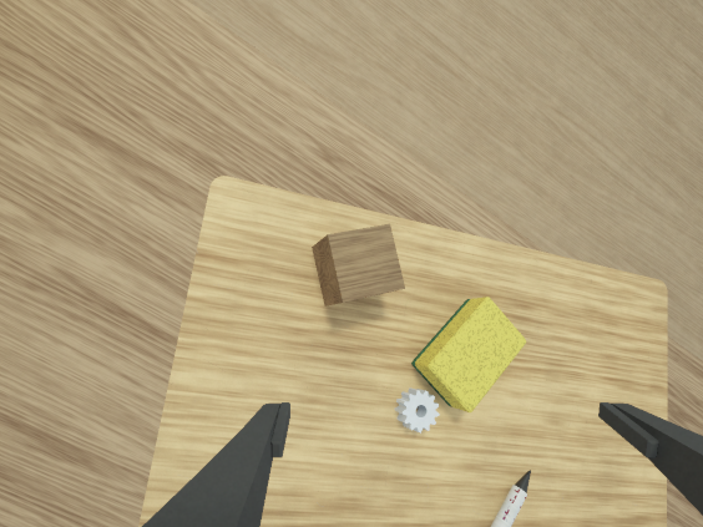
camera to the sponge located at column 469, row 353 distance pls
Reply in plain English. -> Somewhere near 39.5 cm.
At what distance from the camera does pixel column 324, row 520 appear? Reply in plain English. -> About 36.7 cm from the camera.
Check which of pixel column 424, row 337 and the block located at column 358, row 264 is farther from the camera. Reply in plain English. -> Pixel column 424, row 337, by depth.
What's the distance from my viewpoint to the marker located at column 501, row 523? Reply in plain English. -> Roughly 40.6 cm.
